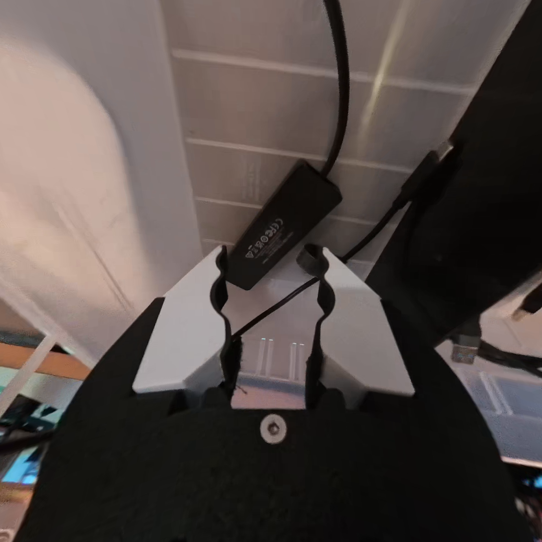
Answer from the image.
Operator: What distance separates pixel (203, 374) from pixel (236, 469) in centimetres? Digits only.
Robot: 2.7
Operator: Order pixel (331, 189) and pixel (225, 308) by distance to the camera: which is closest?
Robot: pixel (331, 189)
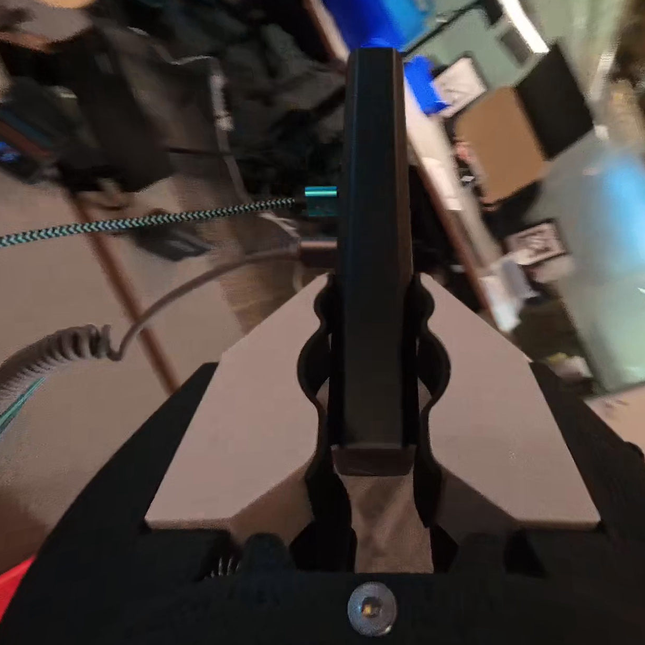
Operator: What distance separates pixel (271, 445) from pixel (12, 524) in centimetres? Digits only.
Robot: 49.6
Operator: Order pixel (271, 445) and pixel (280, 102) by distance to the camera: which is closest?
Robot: pixel (271, 445)
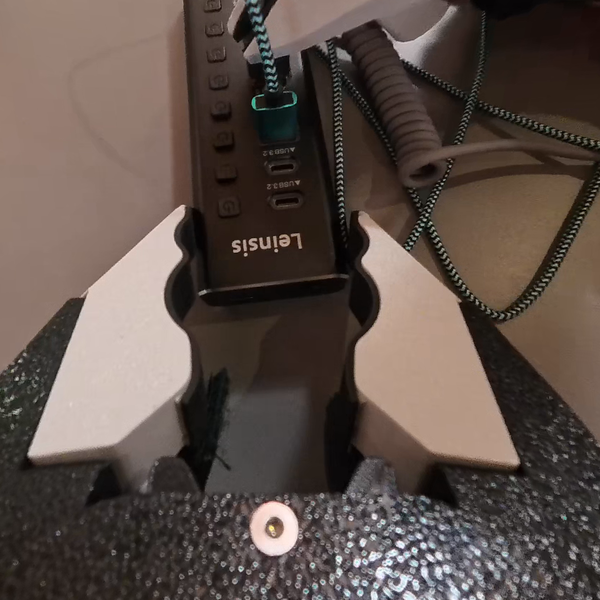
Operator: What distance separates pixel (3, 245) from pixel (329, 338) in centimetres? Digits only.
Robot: 13.8
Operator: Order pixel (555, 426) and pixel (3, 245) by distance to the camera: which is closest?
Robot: pixel (555, 426)
